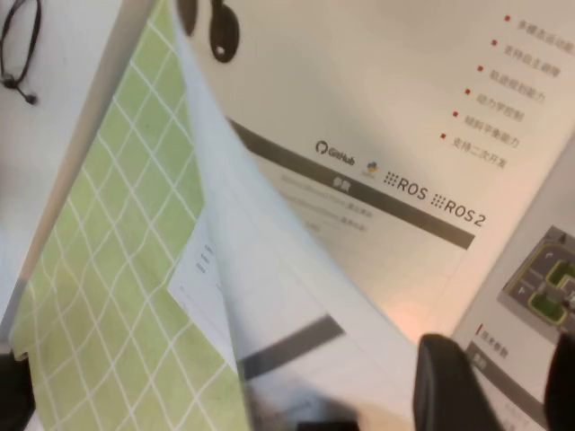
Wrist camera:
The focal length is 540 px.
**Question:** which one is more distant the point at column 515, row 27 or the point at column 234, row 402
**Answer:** The point at column 234, row 402

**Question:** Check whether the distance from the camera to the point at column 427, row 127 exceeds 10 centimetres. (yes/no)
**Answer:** Yes

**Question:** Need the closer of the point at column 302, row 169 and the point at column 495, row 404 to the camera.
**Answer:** The point at column 495, row 404

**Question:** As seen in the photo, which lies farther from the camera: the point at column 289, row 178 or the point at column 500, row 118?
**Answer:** The point at column 289, row 178

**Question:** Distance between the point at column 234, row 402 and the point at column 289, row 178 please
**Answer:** 15.9 centimetres

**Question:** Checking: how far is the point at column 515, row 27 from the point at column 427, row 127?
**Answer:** 5.9 centimetres

